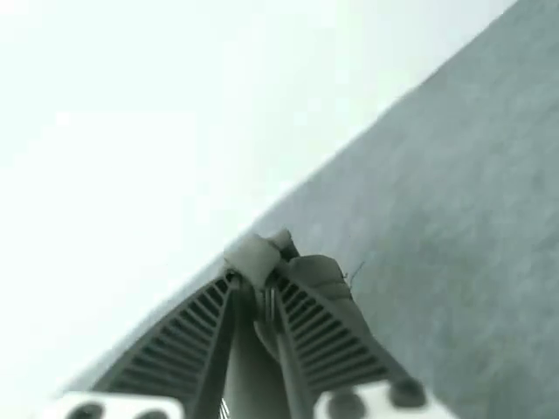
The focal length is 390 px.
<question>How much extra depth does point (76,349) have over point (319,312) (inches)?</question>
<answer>15.4</answer>
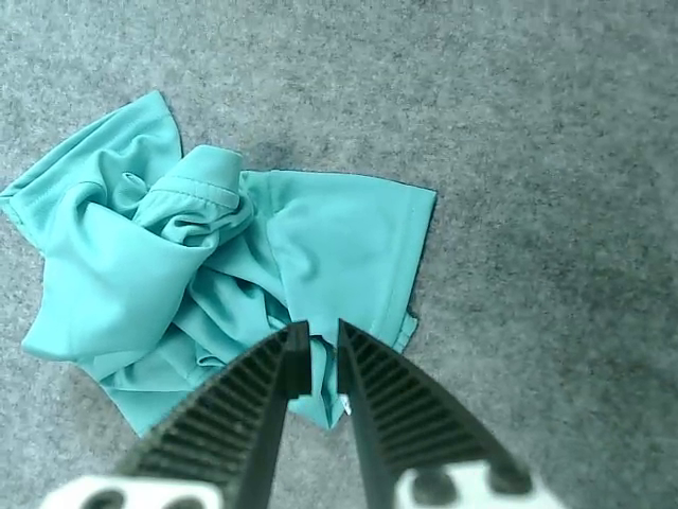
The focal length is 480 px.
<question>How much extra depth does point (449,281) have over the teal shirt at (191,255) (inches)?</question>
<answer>2.2</answer>
